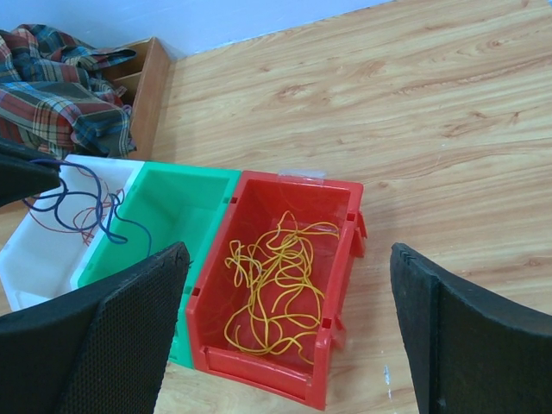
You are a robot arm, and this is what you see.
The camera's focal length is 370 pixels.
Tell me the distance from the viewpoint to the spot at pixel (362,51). 0.518 m
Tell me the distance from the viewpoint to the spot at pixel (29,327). 0.069 m
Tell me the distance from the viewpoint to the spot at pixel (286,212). 0.378 m
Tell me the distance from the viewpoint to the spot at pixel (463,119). 0.410 m
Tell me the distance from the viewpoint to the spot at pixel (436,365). 0.095 m
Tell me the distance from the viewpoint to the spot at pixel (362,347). 0.324 m
